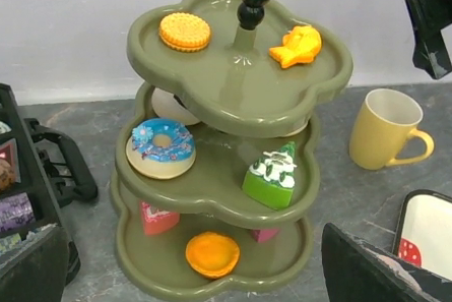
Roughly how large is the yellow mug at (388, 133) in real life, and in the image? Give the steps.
Real span ≈ 11.4 cm
Opposite edges: (381, 88), (394, 164)
Span in the image = √((394 − 381)² + (164 − 88)²) = 77 px
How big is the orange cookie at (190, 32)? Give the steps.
Real span ≈ 4.7 cm
Opposite edges: (159, 32), (210, 32)
Span in the image = 210 − 159 = 51 px
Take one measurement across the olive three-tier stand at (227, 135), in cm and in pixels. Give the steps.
Real span ≈ 20.6 cm
Opposite edges: (127, 124), (315, 146)
Span in the image = √((315 − 127)² + (146 − 124)²) = 189 px
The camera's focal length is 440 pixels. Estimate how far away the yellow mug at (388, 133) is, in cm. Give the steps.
Depth = focal length × real span / span in the image = 440 × 11.4 / 77 = 65.1 cm
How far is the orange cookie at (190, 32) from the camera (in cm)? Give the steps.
Depth = focal length × real span / span in the image = 440 × 4.7 / 51 = 40.5 cm
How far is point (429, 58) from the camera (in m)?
0.484
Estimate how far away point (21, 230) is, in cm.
47.5
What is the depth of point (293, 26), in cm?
43.4
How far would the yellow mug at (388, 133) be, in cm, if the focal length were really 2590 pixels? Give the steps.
Depth = focal length × real span / span in the image = 2590 × 11.4 / 77 = 383.5 cm
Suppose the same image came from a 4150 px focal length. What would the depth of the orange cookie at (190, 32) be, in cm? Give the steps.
Depth = focal length × real span / span in the image = 4150 × 4.7 / 51 = 382.5 cm
